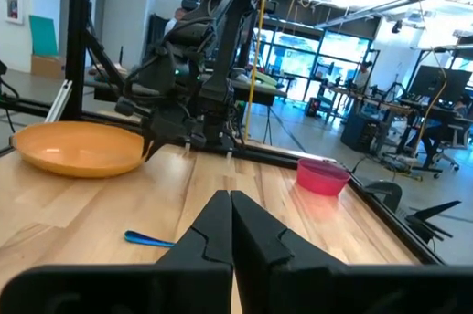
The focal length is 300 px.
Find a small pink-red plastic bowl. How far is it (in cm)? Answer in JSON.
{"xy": [322, 177], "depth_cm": 64.0}
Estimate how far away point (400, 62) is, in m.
5.113
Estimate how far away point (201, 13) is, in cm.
53.5
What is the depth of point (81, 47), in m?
0.700
